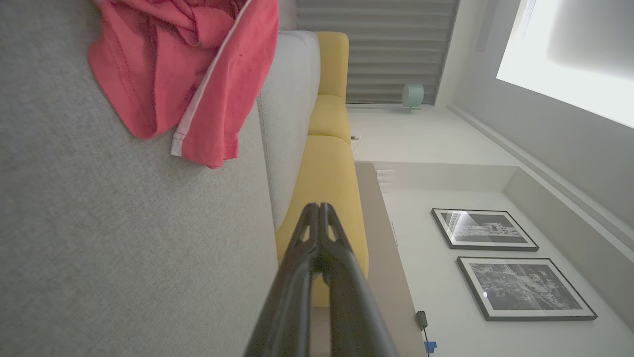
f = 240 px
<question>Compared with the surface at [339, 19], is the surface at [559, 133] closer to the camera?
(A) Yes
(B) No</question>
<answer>(A)</answer>
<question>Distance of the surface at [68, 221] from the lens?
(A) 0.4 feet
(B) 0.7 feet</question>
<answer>(A)</answer>
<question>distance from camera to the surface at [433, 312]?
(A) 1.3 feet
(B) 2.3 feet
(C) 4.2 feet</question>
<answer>(C)</answer>
